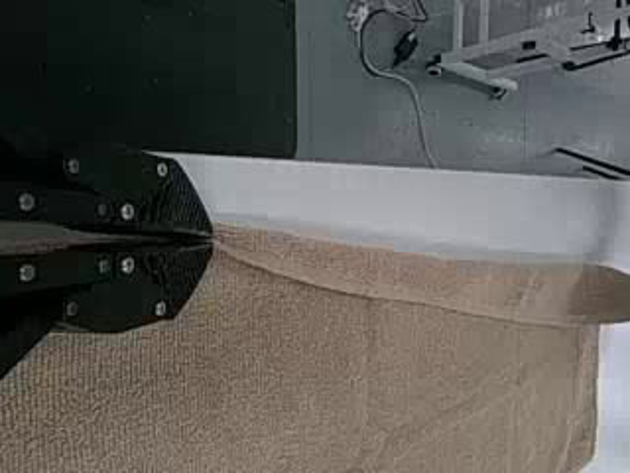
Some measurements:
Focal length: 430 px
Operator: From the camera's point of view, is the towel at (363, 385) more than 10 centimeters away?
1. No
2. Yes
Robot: 2. Yes
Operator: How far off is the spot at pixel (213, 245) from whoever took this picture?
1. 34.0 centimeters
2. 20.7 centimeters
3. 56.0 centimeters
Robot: 2. 20.7 centimeters
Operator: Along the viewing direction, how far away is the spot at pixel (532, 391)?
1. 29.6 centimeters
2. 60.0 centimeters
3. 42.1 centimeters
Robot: 3. 42.1 centimeters
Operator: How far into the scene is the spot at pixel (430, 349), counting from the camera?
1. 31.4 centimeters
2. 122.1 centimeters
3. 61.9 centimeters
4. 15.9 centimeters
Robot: 1. 31.4 centimeters
